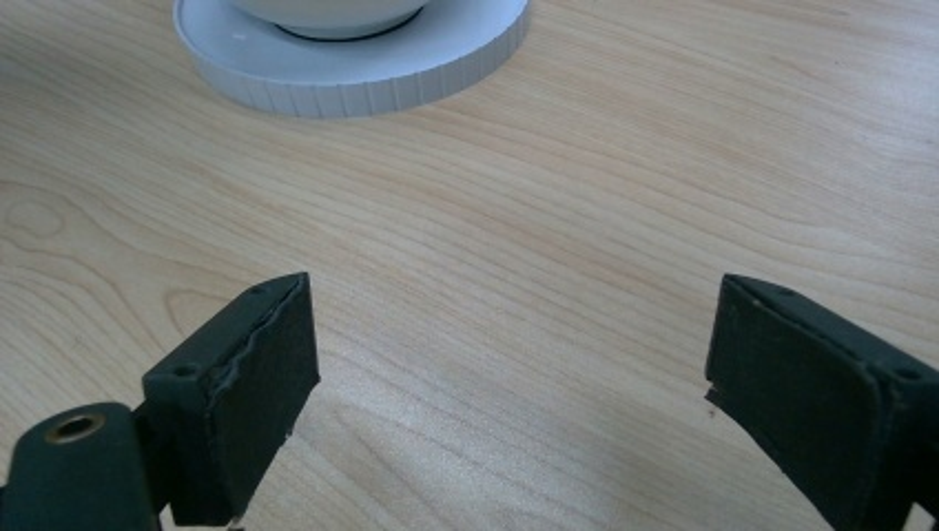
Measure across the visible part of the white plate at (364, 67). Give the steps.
Actual size ≈ 13.3 cm
Edges: (193, 58), (508, 58)
Apparent size = 508 − 193 = 315 px
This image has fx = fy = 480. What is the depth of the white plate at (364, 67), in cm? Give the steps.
Depth = focal length × actual size ÷ apparent size = 480 × 13.3 ÷ 315 = 20.3 cm
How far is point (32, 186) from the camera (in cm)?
17.5
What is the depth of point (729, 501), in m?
0.112
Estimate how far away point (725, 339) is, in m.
0.086
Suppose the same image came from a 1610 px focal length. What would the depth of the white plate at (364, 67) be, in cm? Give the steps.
Depth = focal length × actual size ÷ apparent size = 1610 × 13.3 ÷ 315 = 68.0 cm
